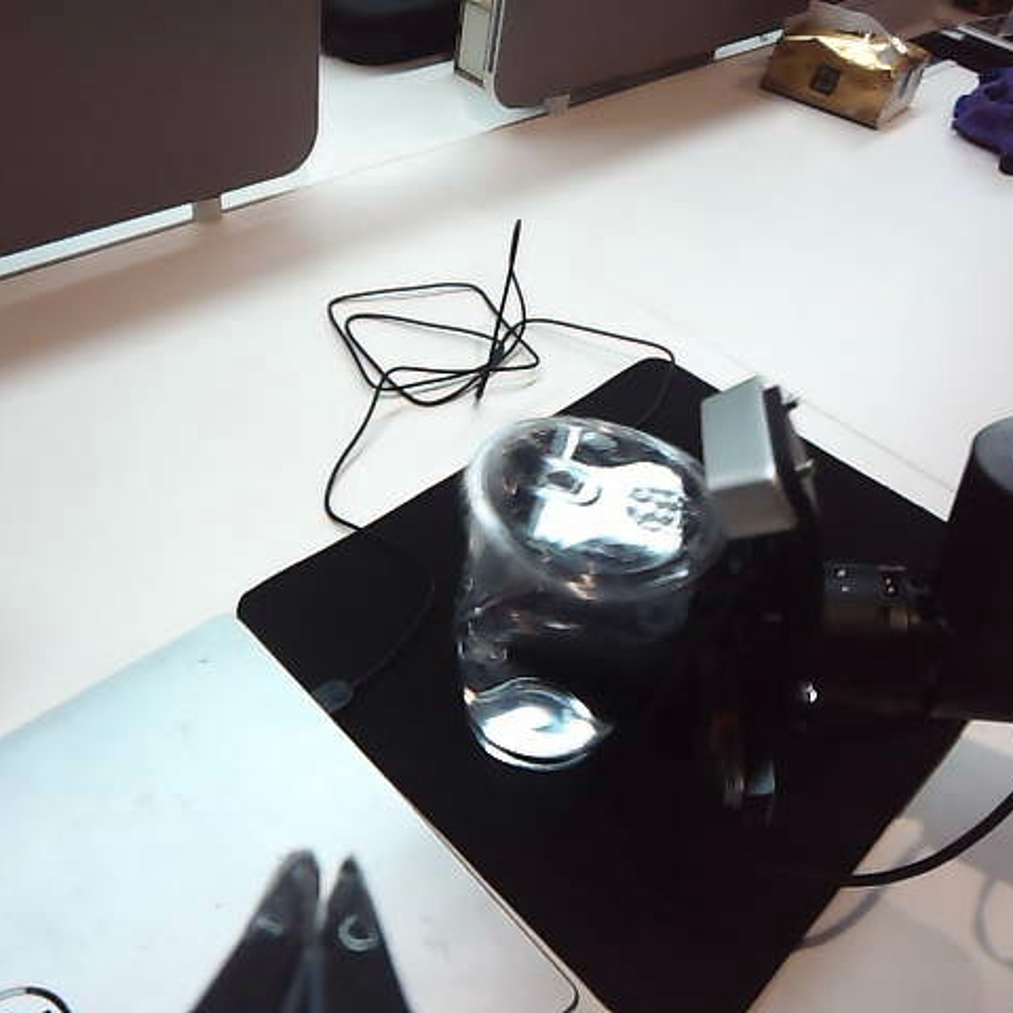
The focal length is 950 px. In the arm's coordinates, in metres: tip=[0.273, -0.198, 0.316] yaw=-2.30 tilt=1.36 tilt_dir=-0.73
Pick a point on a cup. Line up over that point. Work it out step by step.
Cup: at (570, 613)
Spot straight below the gripper: below the image
Offset right in the image ≈ 0.067 m
Offset up in the image ≈ 0.190 m
Image right, in the arm's axes = (cos(yaw), sin(yaw)) = (cos(-2.30), sin(-2.30)) = (-0.666, -0.746)
Image up, in the arm's axes = (-sin(yaw), cos(yaw)) = (0.746, -0.666)
Move = offset right × image right + offset up × image up = 0.067 × (-0.666, -0.746) + 0.190 × (0.746, -0.666) = (0.097, -0.177) m
Target = tip + move = (0.273, -0.198) + (0.097, -0.177) = (0.370, -0.375) m
Length of the move = √(0.097² + (-0.177)²) = 0.202 m
Lined up before the move (within 0.02 m)? 0.202 ≥ 0.02, so no
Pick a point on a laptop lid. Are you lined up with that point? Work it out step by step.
Laptop lid: at (43, 866)
Spot straight below the gripper: below the image
Offset right in the image ≈ -0.127 m
Offset up in the image ≈ 0.140 m
Image right, in the arm's axes = (cos(yaw), sin(yaw)) = (cos(-2.30), sin(-2.30)) = (-0.666, -0.746)
Image up, in the arm's axes = (-sin(yaw), cos(yaw)) = (0.746, -0.666)
Move = offset right × image right + offset up × image up = -0.127 × (-0.666, -0.746) + 0.140 × (0.746, -0.666) = (0.189, 0.002) m
Target = tip + move = (0.273, -0.198) + (0.189, 0.002) = (0.462, -0.196) m
Length of the move = √(0.189² + 0.002²) = 0.189 m
Lined up (within 0.02 m)? 0.189 ≥ 0.02, so no
